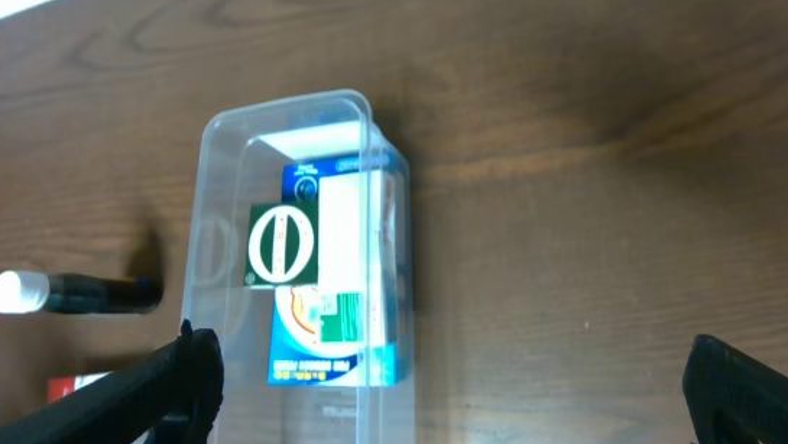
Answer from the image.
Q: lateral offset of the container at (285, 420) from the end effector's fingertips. Left: 134 millimetres
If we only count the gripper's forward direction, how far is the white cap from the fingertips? 204 millimetres
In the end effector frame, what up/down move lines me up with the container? Down: 242 millimetres
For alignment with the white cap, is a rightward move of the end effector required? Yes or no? No
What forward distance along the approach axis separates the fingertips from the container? 191 millimetres
